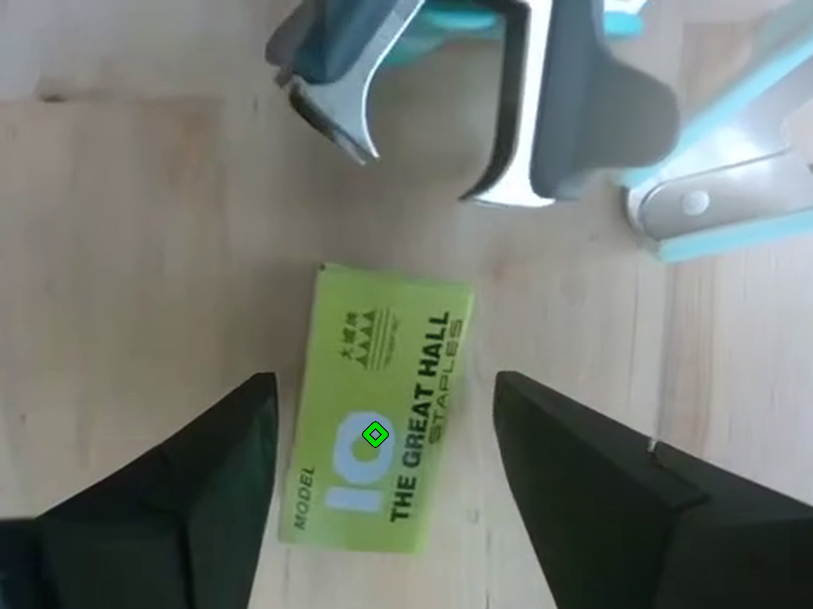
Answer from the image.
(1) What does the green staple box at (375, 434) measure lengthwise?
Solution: 5.2 centimeters
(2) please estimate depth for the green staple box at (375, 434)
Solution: 10.2 centimeters
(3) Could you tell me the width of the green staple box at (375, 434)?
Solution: 2.7 centimeters
